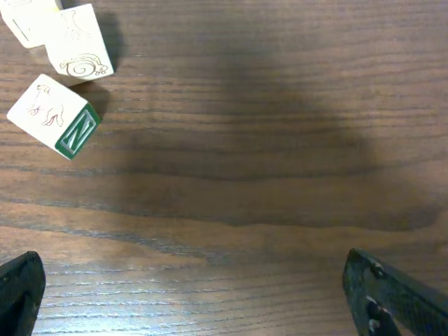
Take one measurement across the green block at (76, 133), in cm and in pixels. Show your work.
True size ≈ 2.9 cm
Edges: (61, 153), (94, 112)
Apparent size = √((94 − 61)² + (153 − 112)²) = 53 px
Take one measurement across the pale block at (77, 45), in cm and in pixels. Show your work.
True size ≈ 3.0 cm
Edges: (48, 55), (102, 37)
Apparent size = √((102 − 48)² + (55 − 37)²) = 57 px
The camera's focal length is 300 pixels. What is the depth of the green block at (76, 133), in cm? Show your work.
Depth = focal length × true size ÷ apparent size = 300 × 2.9 ÷ 53 = 16.4 cm
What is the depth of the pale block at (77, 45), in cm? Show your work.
Depth = focal length × true size ÷ apparent size = 300 × 3.0 ÷ 57 = 15.8 cm
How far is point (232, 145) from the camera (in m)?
0.187
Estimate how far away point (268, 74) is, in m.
0.200
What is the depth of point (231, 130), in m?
0.189
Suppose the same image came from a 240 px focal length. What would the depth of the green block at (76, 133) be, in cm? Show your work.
Depth = focal length × true size ÷ apparent size = 240 × 2.9 ÷ 53 = 13.1 cm
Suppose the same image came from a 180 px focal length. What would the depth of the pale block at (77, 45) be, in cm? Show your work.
Depth = focal length × true size ÷ apparent size = 180 × 3.0 ÷ 57 = 9.5 cm
